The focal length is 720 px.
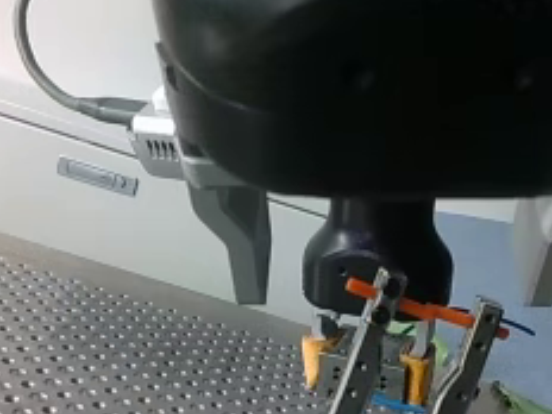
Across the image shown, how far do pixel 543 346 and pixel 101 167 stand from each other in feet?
2.257

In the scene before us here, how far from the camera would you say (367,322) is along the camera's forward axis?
167 millimetres

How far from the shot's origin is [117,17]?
1194mm

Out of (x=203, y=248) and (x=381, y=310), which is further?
(x=203, y=248)

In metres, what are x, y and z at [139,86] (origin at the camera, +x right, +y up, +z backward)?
(-0.219, 0.193, -1.212)

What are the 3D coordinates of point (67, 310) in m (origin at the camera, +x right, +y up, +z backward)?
(-0.147, -0.074, -0.528)

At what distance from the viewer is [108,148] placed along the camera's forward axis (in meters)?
1.112

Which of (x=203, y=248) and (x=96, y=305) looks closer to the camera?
(x=96, y=305)

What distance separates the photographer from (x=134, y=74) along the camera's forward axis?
3.963 ft

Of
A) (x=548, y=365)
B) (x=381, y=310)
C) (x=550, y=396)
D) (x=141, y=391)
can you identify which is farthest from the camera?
(x=548, y=365)

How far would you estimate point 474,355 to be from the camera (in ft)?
0.553

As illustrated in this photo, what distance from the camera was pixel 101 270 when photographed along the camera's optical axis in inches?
24.90

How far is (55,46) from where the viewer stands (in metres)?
1.209

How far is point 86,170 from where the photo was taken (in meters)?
1.118

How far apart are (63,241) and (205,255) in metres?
0.216

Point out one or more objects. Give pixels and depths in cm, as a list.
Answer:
- forked metal clip (350, 405): 16.7 cm

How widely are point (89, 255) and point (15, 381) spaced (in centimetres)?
74.4

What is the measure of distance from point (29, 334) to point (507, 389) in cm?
43.9
